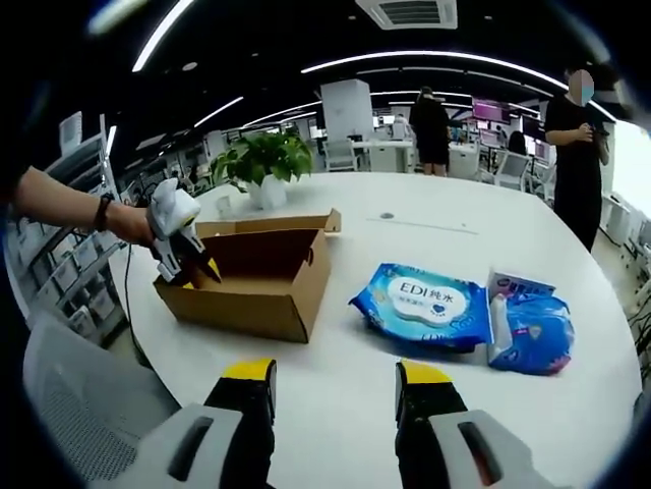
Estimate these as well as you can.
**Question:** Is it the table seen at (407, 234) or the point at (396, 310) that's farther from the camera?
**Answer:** table seen at (407, 234)

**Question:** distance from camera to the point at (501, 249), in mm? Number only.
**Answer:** 379

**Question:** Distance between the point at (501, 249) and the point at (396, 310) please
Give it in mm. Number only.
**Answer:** 336

